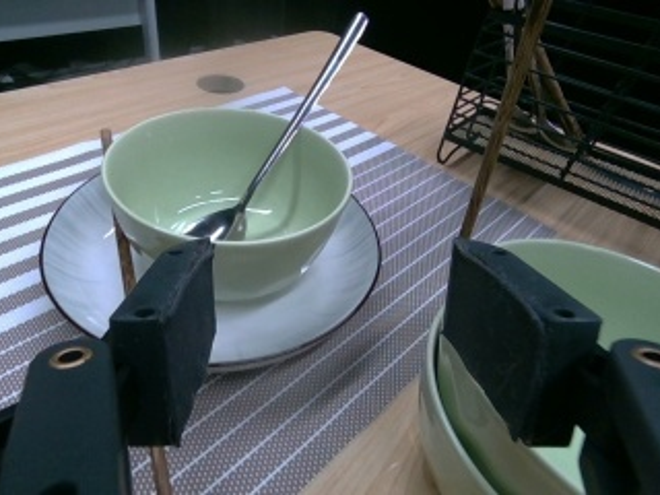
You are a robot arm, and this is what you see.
Operator: Measured from the camera, is point (5, 79) farther than point (7, 357)? Reply YES or NO.
Robot: YES
Operator: Is point (85, 318) or is point (267, 85) the farther one from the camera? Tell me briefly.
Robot: Probably point (267, 85).
Operator: Point (526, 201) closer than point (549, 380)? Reply YES or NO.
Robot: NO
